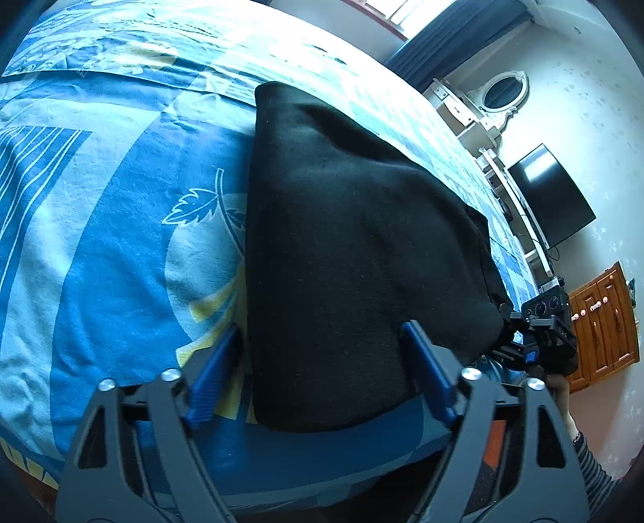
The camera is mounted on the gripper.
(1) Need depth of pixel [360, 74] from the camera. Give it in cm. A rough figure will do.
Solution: 57
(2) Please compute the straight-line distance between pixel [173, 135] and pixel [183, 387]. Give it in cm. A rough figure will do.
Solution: 16
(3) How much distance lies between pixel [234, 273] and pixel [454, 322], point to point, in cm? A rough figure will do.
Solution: 14
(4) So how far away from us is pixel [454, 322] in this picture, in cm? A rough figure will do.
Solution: 14
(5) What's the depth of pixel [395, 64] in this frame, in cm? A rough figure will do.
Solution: 214
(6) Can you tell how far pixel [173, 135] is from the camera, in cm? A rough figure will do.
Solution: 14
